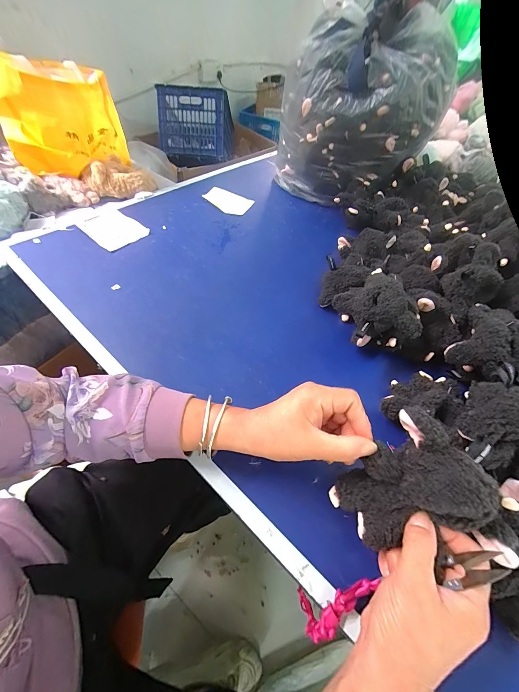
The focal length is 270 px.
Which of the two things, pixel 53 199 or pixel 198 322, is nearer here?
pixel 198 322

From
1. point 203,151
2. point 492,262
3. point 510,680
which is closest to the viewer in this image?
point 510,680

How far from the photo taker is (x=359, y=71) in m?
0.529

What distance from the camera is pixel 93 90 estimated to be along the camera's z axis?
0.527 meters

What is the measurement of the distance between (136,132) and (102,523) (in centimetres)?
176.5

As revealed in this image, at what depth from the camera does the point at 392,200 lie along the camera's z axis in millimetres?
612

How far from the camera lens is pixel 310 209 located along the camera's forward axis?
71.4 centimetres

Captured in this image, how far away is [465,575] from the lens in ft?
0.735

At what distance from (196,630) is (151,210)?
961 millimetres

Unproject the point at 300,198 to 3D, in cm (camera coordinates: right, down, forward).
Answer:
(11.5, -41.2, 73.6)

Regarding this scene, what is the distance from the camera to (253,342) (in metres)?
0.442

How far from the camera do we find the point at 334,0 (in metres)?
0.586

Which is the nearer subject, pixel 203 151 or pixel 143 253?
pixel 143 253

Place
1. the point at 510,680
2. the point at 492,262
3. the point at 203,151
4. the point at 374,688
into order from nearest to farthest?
1. the point at 374,688
2. the point at 510,680
3. the point at 492,262
4. the point at 203,151

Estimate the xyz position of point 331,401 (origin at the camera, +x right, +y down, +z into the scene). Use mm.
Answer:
(68, 52, 261)

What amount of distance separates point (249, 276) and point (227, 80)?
1865 millimetres

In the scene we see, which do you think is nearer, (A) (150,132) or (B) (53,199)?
(B) (53,199)

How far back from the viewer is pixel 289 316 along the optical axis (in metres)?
0.488

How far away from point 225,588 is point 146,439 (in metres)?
0.626

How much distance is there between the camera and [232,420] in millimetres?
290

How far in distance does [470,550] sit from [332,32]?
0.870 meters

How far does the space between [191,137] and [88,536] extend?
1.624 metres

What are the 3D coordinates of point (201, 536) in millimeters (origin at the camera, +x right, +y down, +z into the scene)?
(-150, 493, 726)
